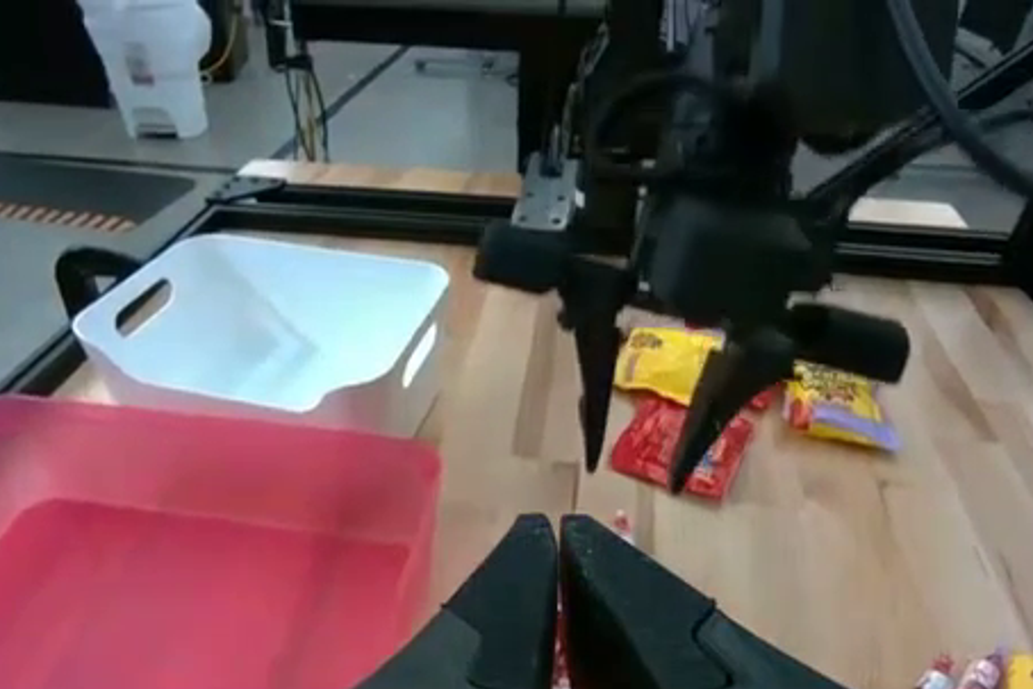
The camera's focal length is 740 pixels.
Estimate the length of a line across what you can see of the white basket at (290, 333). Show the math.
True size ≈ 20.8 cm
Edge pixels: (86, 309), (434, 350)
Size in pixels = √((434 − 86)² + (350 − 309)²) = 350 px
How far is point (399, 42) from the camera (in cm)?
94.9
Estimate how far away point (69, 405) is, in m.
0.38
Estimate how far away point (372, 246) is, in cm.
68.0
